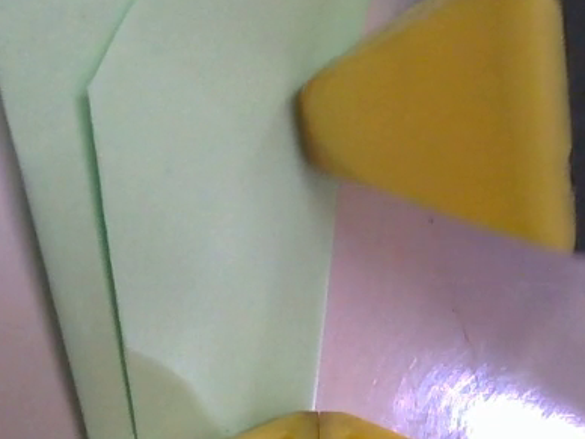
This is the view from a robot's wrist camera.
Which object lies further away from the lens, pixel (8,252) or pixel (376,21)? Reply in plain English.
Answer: It's pixel (376,21).
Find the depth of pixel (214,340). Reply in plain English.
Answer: About 0.084 metres from the camera.
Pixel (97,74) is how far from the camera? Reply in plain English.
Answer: About 0.068 metres from the camera.
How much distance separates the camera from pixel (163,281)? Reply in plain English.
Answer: Around 0.077 metres.
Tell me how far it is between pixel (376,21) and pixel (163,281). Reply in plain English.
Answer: I get 0.061 metres.
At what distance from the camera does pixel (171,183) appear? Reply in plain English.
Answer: I'd say 0.077 metres.
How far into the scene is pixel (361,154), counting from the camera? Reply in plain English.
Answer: 0.085 metres from the camera.
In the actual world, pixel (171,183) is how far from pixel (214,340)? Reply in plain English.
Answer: About 0.023 metres, straight-line.
